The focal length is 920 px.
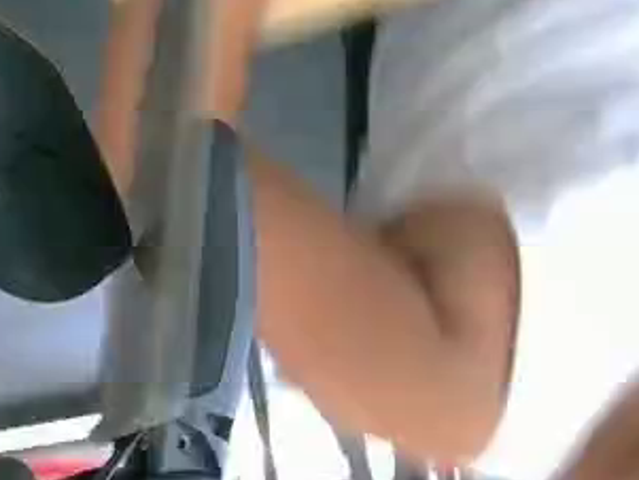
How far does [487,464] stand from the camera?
750mm

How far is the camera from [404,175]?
74.9 centimetres

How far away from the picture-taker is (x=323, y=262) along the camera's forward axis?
0.659 m

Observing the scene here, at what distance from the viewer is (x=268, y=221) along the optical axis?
0.646 m

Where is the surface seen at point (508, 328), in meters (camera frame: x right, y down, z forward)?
(0.133, 0.066, 0.715)

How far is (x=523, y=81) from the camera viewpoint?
0.723 meters

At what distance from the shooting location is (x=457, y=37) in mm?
731

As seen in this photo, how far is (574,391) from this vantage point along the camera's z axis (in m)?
0.742

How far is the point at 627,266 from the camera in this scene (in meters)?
0.750

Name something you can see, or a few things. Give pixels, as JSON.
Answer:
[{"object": "card", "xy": [185, 209]}]

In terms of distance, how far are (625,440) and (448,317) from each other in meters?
0.174

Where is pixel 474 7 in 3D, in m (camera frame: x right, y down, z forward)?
(0.107, -0.169, 0.729)
